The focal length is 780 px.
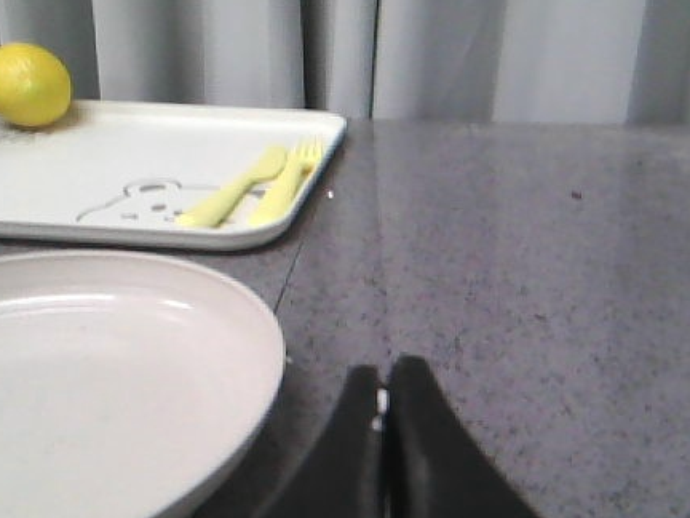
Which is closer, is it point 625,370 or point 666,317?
point 625,370

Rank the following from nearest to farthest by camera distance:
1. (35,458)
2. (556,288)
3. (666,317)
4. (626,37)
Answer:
1. (35,458)
2. (666,317)
3. (556,288)
4. (626,37)

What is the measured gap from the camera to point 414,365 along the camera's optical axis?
0.369 ft

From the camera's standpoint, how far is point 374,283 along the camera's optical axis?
402mm

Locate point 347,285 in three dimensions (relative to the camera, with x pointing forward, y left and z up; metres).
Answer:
(0.402, -0.001, -0.013)

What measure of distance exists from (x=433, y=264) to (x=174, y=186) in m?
0.201

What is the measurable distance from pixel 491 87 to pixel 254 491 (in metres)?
0.533

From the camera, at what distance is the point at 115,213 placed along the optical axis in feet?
1.596

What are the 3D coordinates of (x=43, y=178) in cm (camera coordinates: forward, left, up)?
(54.5, 20.4, 5.5)

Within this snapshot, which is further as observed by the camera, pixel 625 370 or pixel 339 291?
pixel 339 291

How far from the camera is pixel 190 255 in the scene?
17.24 inches

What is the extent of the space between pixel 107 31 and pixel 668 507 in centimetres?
62.9

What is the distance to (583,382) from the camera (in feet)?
1.046

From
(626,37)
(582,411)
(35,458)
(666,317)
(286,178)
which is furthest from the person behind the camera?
(626,37)

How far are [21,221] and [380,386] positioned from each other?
0.385 m

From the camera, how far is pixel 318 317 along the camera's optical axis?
37.2cm

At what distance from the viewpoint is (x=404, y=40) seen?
68.6 centimetres

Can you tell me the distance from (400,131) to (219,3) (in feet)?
0.647

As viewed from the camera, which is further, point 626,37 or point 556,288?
point 626,37

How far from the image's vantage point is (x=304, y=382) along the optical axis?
32.2 cm

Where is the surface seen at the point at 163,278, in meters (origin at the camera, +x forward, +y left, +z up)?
(0.358, 0.081, -0.009)

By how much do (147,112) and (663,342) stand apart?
0.491 m

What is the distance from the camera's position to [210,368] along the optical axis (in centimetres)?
31.8
